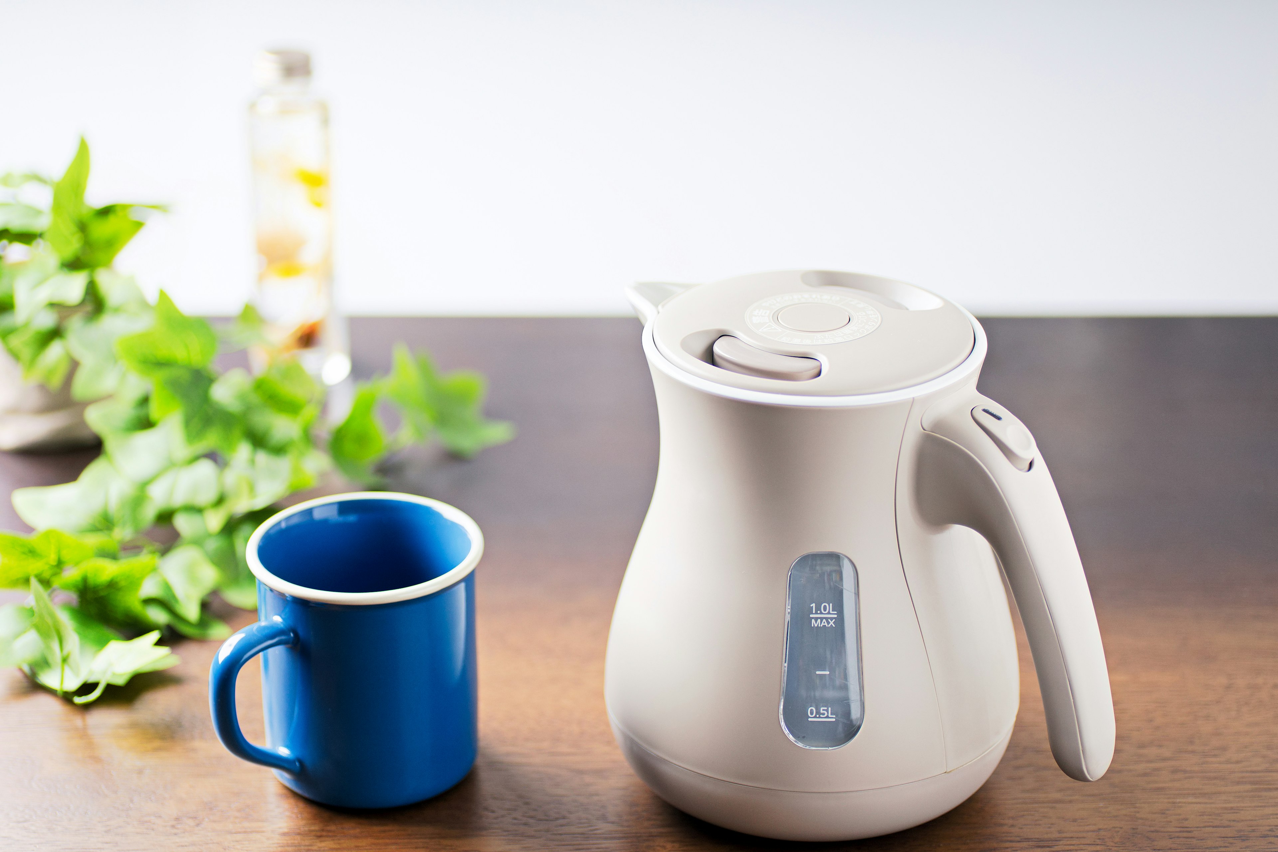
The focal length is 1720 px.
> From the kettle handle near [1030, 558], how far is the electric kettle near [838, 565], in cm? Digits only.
7
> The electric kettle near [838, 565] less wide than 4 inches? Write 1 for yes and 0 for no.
0
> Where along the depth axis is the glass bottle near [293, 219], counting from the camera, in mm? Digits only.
1068
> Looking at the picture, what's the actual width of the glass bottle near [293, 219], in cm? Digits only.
5
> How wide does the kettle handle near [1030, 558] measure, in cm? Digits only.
3
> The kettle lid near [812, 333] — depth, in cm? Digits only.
64
